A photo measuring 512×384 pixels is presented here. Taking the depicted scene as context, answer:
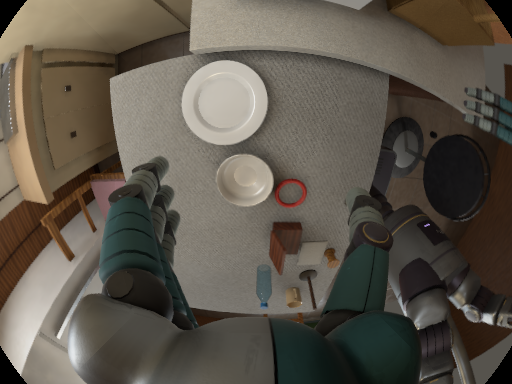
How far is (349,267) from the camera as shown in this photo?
0.318 ft

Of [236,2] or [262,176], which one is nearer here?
[236,2]

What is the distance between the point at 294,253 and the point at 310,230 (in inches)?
4.60

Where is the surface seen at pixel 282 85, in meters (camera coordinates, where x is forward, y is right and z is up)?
(0.459, 0.077, 0.311)

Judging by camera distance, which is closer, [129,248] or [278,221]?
[129,248]

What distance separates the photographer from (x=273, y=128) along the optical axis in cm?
52.4

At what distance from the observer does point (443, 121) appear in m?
1.04

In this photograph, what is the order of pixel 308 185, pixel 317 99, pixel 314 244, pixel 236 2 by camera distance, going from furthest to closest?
pixel 314 244 > pixel 308 185 > pixel 317 99 > pixel 236 2

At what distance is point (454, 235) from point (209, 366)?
170.40 inches

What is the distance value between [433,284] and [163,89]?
42.54 inches

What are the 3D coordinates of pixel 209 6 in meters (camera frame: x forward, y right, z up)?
(0.284, -0.124, 0.494)

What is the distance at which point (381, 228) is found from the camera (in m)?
0.12

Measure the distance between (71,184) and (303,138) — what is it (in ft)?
6.33

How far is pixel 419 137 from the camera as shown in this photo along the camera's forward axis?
114.3 cm

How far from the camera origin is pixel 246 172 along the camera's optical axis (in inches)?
23.18

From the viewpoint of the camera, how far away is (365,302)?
0.223 feet

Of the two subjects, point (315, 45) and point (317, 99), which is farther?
point (317, 99)

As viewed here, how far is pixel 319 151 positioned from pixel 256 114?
0.23m

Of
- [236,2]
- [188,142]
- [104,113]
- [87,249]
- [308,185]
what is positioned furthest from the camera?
[104,113]

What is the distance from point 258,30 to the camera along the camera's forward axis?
32.7cm

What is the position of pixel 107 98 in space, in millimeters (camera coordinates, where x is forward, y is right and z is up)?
(924, -1153, 726)

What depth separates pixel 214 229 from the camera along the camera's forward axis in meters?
0.72

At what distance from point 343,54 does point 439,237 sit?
73.5cm
